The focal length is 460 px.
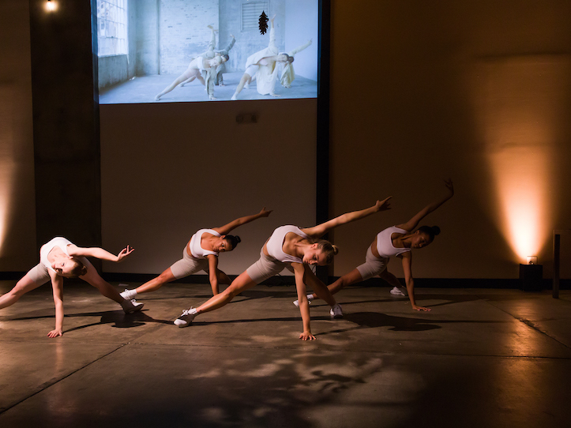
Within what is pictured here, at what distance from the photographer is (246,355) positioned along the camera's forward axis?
3139 millimetres

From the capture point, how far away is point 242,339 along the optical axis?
3.56 m

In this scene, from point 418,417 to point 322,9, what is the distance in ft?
18.3

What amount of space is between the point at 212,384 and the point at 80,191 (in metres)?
5.01

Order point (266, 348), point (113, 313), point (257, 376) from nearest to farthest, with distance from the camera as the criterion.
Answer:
point (257, 376)
point (266, 348)
point (113, 313)

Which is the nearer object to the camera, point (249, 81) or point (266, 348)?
point (266, 348)

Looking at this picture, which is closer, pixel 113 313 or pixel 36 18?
pixel 113 313

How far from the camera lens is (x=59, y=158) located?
6638 mm

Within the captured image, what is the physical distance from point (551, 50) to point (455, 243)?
2851 mm

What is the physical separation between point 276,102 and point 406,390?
188 inches

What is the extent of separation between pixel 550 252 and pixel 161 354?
548 cm

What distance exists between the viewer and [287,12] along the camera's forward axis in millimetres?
6450

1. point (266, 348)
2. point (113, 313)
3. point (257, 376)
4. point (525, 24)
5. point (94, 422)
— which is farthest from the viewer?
point (525, 24)

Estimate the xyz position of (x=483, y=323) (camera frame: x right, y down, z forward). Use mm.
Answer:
(1781, 988, 4244)

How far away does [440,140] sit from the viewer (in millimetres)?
6391

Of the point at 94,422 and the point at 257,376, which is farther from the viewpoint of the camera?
the point at 257,376

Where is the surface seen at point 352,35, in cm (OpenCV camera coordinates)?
(92, -246, 638)

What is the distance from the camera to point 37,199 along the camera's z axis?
665 centimetres

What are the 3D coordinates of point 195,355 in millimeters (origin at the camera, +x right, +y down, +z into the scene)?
(-627, 984, 3129)

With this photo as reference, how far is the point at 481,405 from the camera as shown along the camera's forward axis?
2361mm

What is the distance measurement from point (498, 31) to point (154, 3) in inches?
190

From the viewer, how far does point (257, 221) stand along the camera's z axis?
6.51 meters

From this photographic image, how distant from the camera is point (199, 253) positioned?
190 inches
